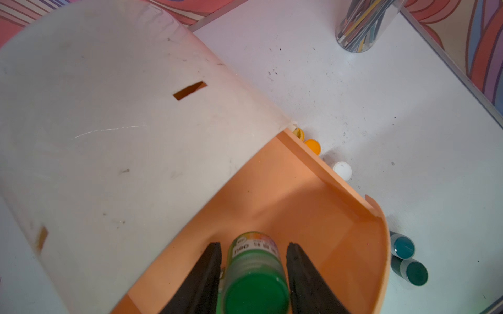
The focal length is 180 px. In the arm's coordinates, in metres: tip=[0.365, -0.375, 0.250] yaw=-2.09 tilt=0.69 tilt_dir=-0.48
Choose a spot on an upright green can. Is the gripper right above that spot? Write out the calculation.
Upright green can: at (255, 293)
Going straight down, the gripper lands at: (252, 253)
Gap right in the image ≈ 0.001 m
Gap up in the image ≈ -0.011 m
Image right, in the arm's axes = (cos(yaw), sin(yaw)) = (cos(-2.09), sin(-2.09)) = (-0.496, -0.868)
Image up, in the arm's axes = (-sin(yaw), cos(yaw)) = (0.868, -0.496)
Move = gap right × image right + gap up × image up = 0.001 × (-0.496, -0.868) + (-0.011) × (0.868, -0.496) = (-0.010, 0.005) m
New position = tip + move = (0.365, -0.375) + (-0.010, 0.005) = (0.355, -0.370) m
Distance to move = √((-0.010)² + 0.005²) = 0.011 m
Lined up (within 0.02 m)? 0.011 < 0.02, so yes
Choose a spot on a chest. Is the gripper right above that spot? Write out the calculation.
Chest: at (121, 121)
Going straight down, the gripper lands at: (252, 253)
Gap right in the image ≈ -0.075 m
Gap up in the image ≈ 0.067 m
Image right, in the arm's axes = (cos(yaw), sin(yaw)) = (cos(-2.09), sin(-2.09)) = (-0.496, -0.868)
Image up, in the arm's axes = (-sin(yaw), cos(yaw)) = (0.868, -0.496)
Move = gap right × image right + gap up × image up = -0.075 × (-0.496, -0.868) + 0.067 × (0.868, -0.496) = (0.095, 0.032) m
New position = tip + move = (0.365, -0.375) + (0.095, 0.032) = (0.460, -0.343) m
Distance to move = √(0.095² + 0.032²) = 0.100 m
Lined up (within 0.02 m)? 0.100 ≥ 0.02, so no
